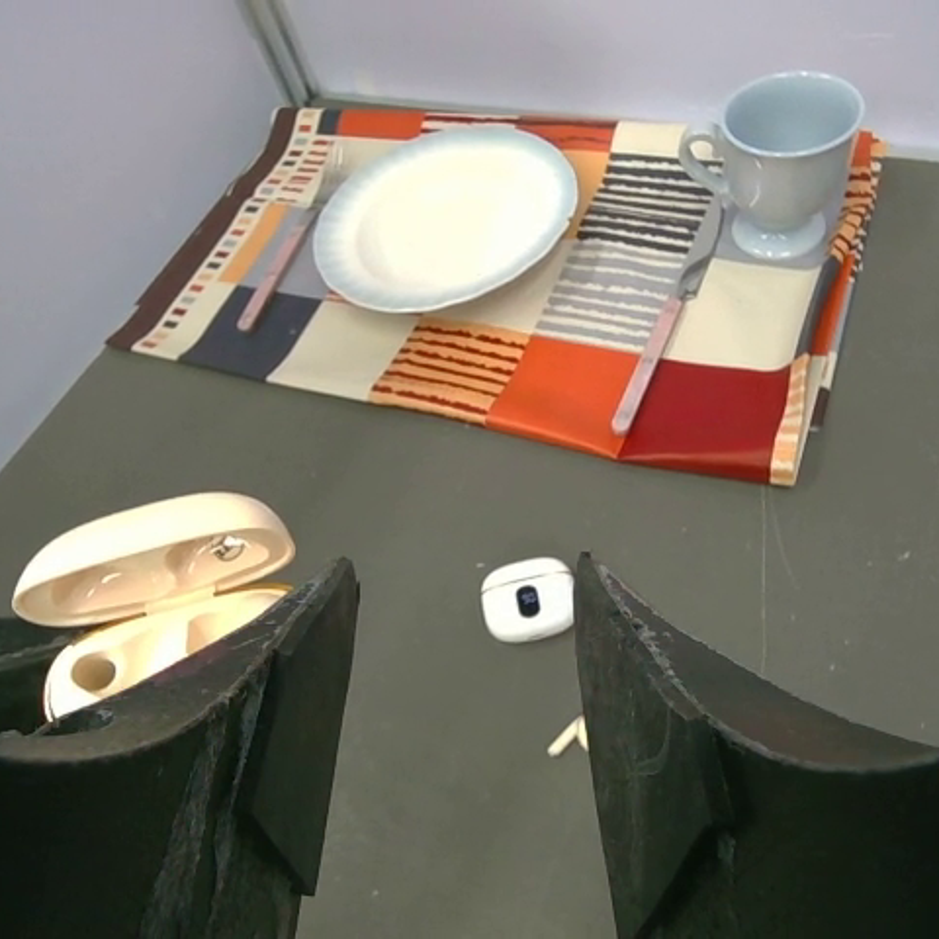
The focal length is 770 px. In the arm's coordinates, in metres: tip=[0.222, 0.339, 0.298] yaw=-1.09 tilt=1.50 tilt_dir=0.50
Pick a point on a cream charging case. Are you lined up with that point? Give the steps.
Cream charging case: pixel (151, 576)
Where the gripper would land if lowered vertically: (601, 847)
Offset right in the image ≈ -0.059 m
Offset up in the image ≈ -0.001 m
Image right, in the arm's axes = (cos(yaw), sin(yaw)) = (cos(-1.09), sin(-1.09)) = (0.462, -0.887)
Image up, in the arm's axes = (-sin(yaw), cos(yaw)) = (0.887, 0.462)
Move = offset right × image right + offset up × image up = -0.059 × (0.462, -0.887) + (-0.001) × (0.887, 0.462) = (-0.028, 0.052) m
Goal = tip + move = (0.222, 0.339) + (-0.028, 0.052) = (0.194, 0.391) m
Length of the move = √((-0.028)² + 0.052²) = 0.059 m
Lined up (within 0.02 m)? 0.059 ≥ 0.02, so no
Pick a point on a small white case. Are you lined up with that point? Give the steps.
Small white case: pixel (529, 595)
Where the gripper would land if lowered vertically: (601, 847)
Offset right in the image ≈ -0.026 m
Offset up in the image ≈ 0.123 m
Image right, in the arm's axes = (cos(yaw), sin(yaw)) = (cos(-1.09), sin(-1.09)) = (0.462, -0.887)
Image up, in the arm's axes = (-sin(yaw), cos(yaw)) = (0.887, 0.462)
Move = offset right × image right + offset up × image up = -0.026 × (0.462, -0.887) + 0.123 × (0.887, 0.462) = (0.097, 0.080) m
Goal = tip + move = (0.222, 0.339) + (0.097, 0.080) = (0.319, 0.419) m
Length of the move = √(0.097² + 0.080²) = 0.126 m
Lined up (within 0.02 m)? 0.126 ≥ 0.02, so no
